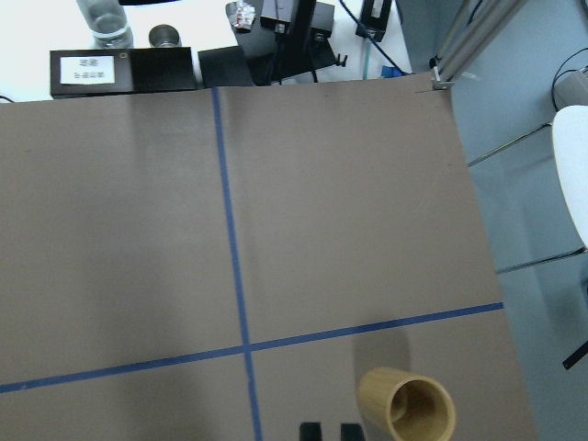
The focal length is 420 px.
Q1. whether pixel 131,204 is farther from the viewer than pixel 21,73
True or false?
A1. False.

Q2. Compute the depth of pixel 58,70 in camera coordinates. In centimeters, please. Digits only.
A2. 69

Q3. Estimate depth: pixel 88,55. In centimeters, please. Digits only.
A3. 70

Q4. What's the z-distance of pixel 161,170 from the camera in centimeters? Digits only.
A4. 63

